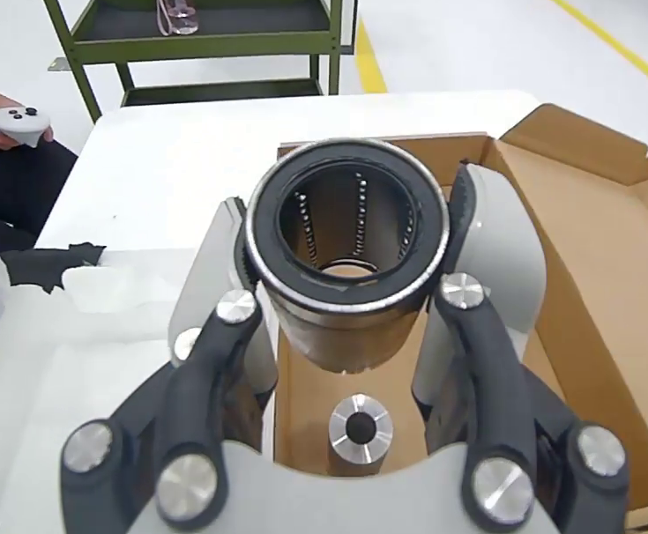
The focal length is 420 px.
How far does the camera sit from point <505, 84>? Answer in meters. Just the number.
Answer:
1.555
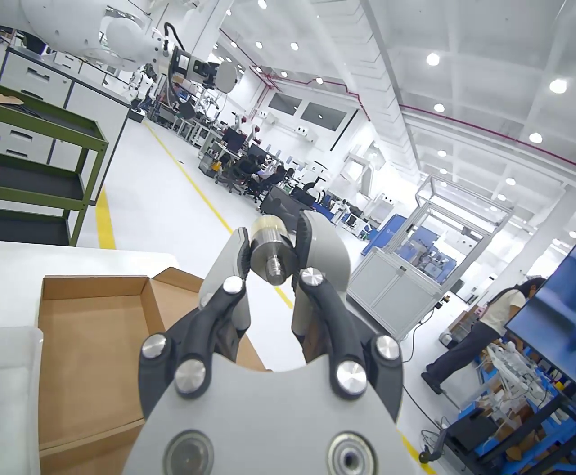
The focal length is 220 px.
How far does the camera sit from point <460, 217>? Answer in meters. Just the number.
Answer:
2.155
